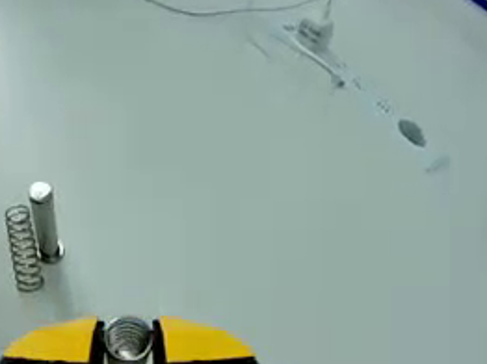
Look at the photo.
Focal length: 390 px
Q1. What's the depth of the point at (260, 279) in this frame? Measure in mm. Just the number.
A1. 235

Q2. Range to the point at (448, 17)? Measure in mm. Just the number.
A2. 875

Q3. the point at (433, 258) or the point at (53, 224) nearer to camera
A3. point at (53, 224)

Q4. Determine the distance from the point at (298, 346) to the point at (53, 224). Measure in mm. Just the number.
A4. 152

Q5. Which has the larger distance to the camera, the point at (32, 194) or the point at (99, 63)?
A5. point at (99, 63)

